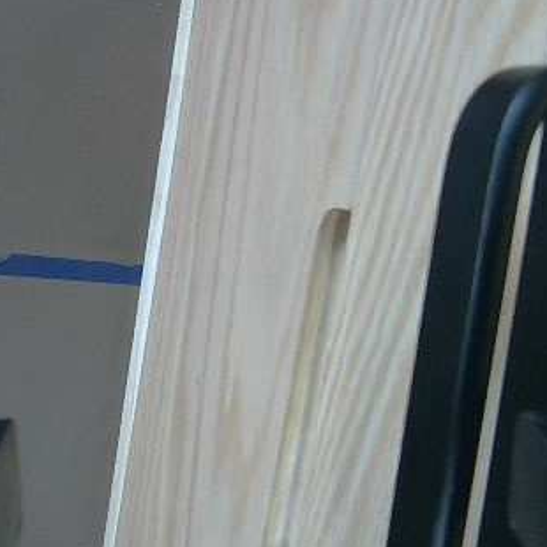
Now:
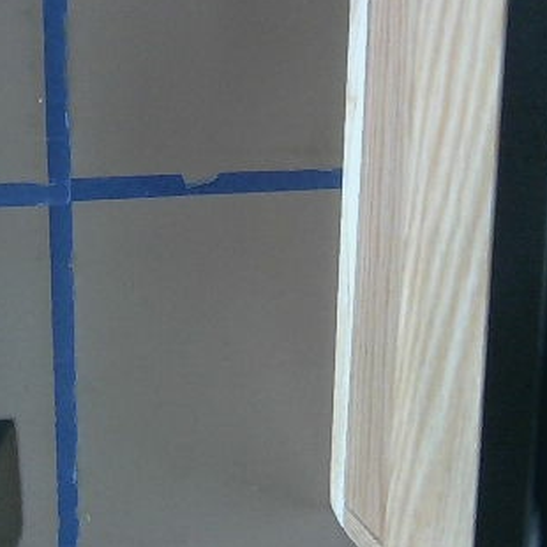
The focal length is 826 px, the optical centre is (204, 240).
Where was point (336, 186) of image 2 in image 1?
[134, 282]
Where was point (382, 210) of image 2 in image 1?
[166, 312]
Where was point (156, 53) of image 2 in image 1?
out of view
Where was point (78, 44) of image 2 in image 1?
out of view
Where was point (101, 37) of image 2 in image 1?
out of view
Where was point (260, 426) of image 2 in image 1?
[26, 522]
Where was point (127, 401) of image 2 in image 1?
out of view
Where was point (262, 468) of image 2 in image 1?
out of view
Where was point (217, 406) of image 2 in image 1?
out of view
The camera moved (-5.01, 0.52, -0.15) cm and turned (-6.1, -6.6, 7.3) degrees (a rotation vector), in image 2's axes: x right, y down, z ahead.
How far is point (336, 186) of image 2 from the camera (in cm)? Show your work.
In image 1: (134, 282)
Lens distortion: small
Corrected for the turn = (134, 282) rotated by (6.1, 6.6, -7.3) degrees = (229, 197)
Shift in x = 229 − 336 = -107 px
Pixels from centre = 229 − 204 = 25 px
Depth = (focal length × move right − pixels from centre × move ahead) ÷ shift = (826 × (-5.01) − 25 × (-0.15)) ÷ (-107) = (-4138.26 − (-3.75)) ÷ (-107) = -4134.51 ÷ (-107) = 38.6 cm
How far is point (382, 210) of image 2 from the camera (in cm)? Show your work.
In image 1: (166, 312)
Lens distortion: small
Corrected for the turn = (166, 312) rotated by (6.1, 6.6, -7.3) degrees = (265, 222)
Shift in x = 265 − 382 = -117 px
Pixels from centre = 265 − 204 = 61 px
Depth = (focal length × move right − pixels from centre × move ahead) ÷ shift = (826 × (-5.01) − 61 × (-0.15)) ÷ (-117) = (-4138.26 − (-9.15)) ÷ (-117) = -4129.11 ÷ (-117) = 35.3 cm
